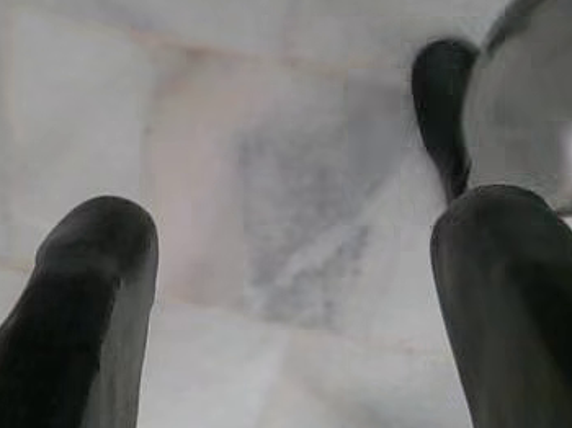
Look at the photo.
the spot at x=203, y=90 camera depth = 591 millimetres
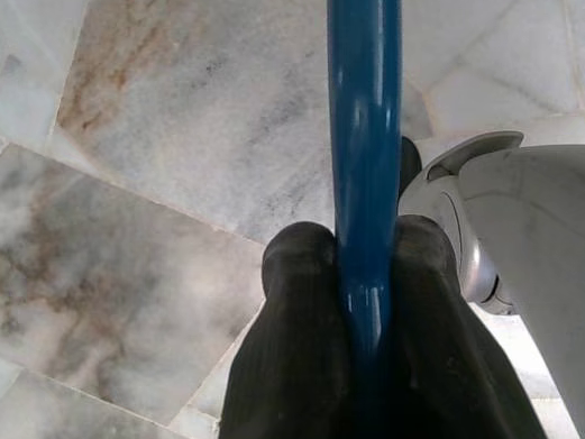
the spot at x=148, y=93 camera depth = 627 millimetres
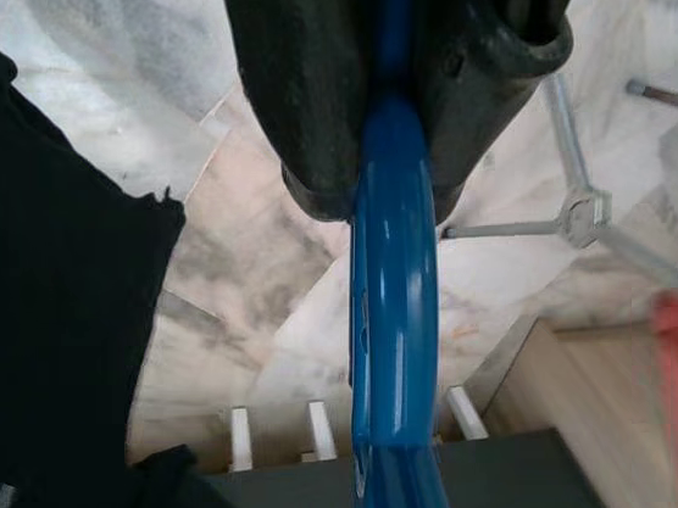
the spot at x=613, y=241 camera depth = 602 millimetres
